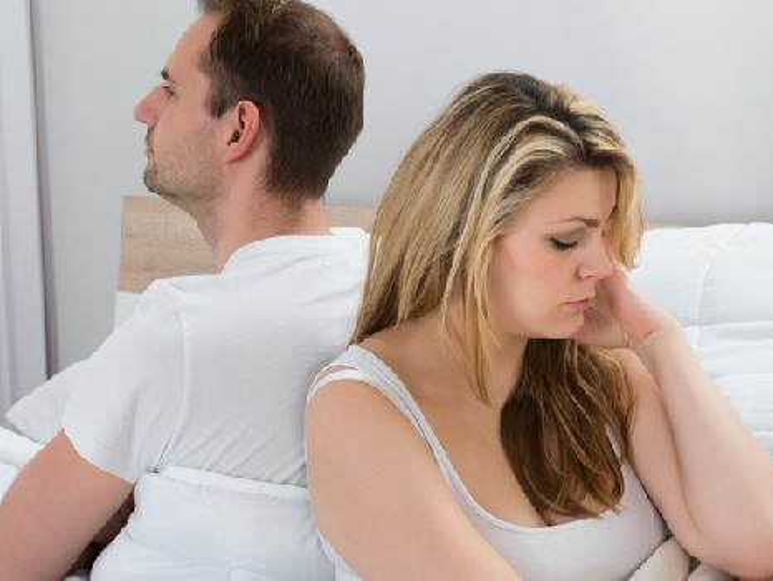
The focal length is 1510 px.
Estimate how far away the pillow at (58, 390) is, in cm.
215.6
